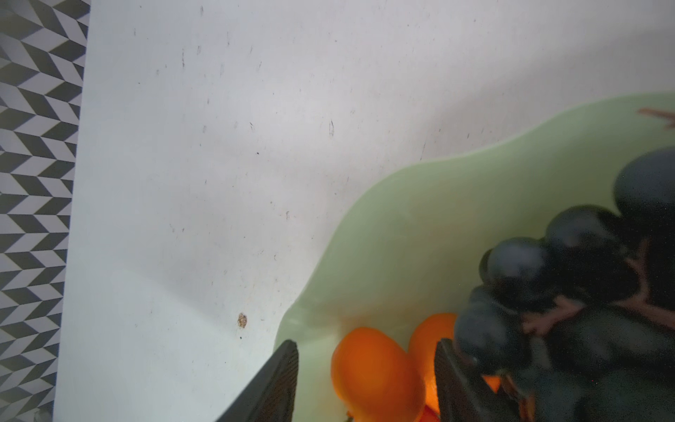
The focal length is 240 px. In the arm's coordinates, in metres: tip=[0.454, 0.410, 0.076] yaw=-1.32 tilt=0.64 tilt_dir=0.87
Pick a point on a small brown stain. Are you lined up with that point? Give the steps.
Small brown stain: pixel (242, 320)
Where the gripper would land if lowered straight down: (386, 309)
Gap right in the picture: about -0.117 m
Gap up in the picture: about -0.026 m
Picture right, in the arm's axes = (cos(yaw), sin(yaw)) = (cos(-1.32), sin(-1.32)) = (0.248, -0.969)
Picture up, in the arm's axes = (-sin(yaw), cos(yaw)) = (0.969, 0.248)
Move = gap right * picture right + gap up * picture up = -0.117 * (0.248, -0.969) + (-0.026) * (0.969, 0.248) = (-0.054, 0.107) m
Target = tip + move = (0.454, 0.410) + (-0.054, 0.107) = (0.400, 0.517) m
Distance to move = sqrt((-0.054)^2 + 0.107^2) = 0.120 m
Lined up (within 0.02 m)? 0.120 >= 0.02, so no
